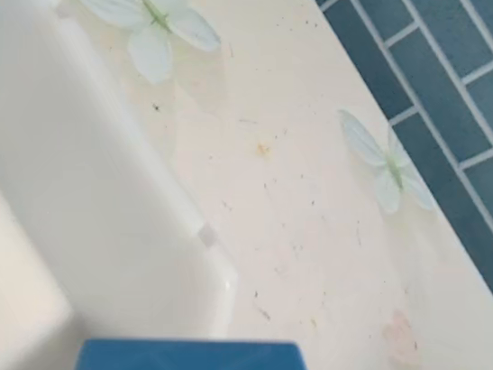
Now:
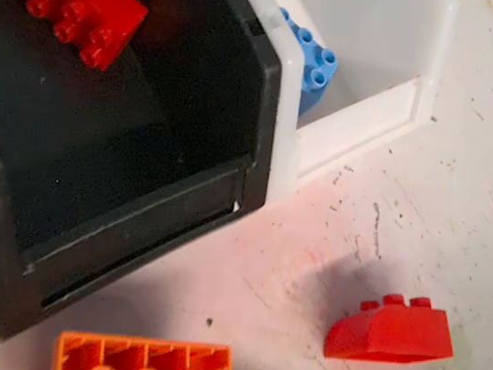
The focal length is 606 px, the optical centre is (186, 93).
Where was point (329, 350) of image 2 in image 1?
out of view
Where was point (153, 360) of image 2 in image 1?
out of view
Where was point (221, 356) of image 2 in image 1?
out of view
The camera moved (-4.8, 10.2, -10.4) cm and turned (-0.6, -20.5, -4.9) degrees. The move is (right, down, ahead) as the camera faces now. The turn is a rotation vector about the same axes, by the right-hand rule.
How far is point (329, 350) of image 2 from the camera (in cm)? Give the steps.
Match in image 1: out of view, so can't triangulate
Estimated depth ≈ 27.6 cm
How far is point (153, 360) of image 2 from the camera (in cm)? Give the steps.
Match in image 1: out of view, so can't triangulate
Estimated depth ≈ 22.0 cm
